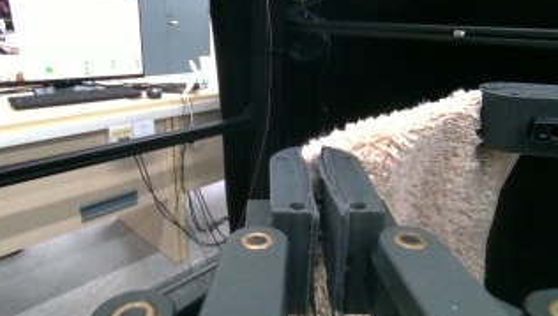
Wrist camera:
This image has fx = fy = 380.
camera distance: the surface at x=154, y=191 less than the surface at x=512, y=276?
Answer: no
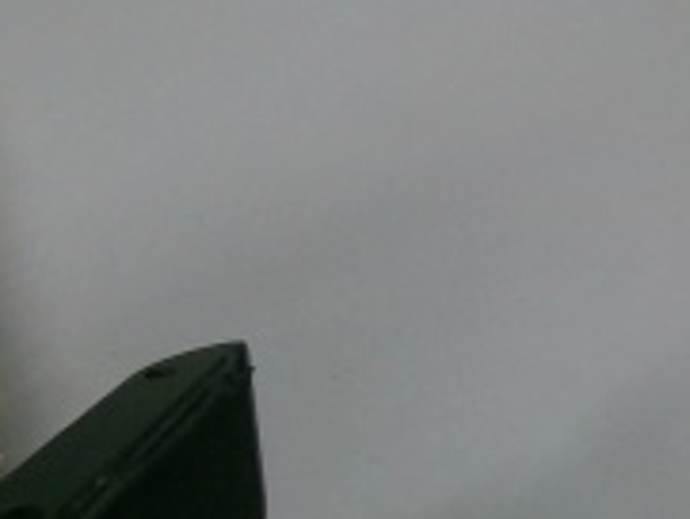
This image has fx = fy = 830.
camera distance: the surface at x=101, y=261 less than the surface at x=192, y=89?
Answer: yes
